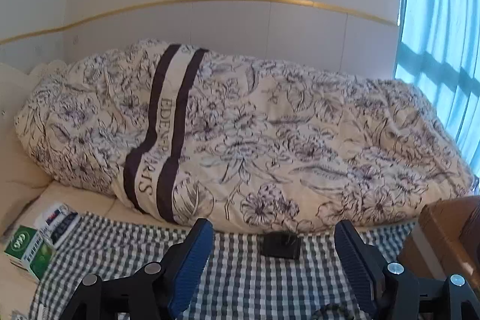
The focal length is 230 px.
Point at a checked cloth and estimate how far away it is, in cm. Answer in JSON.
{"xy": [252, 319], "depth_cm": 30.7}
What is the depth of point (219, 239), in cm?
44.2
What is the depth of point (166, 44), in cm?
66.4
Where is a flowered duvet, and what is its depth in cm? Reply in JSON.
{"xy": [244, 139], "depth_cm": 62.6}
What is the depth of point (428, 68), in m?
1.18
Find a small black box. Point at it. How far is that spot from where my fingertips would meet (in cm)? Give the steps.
Where the fingertips would meet: at (272, 224), depth ≈ 13.1 cm
Small black box: at (282, 245), depth ≈ 42.4 cm
Ahead = object depth - fingertip depth = 42.4 - 13.1 = 29.3 cm
Right of the fingertips ≈ 1.8 cm
Down from the fingertips ≈ 12.0 cm
Total distance = √(ahead² + right² + down²) = √(29.3² + 1.8² + 12.0²) = 31.7 cm
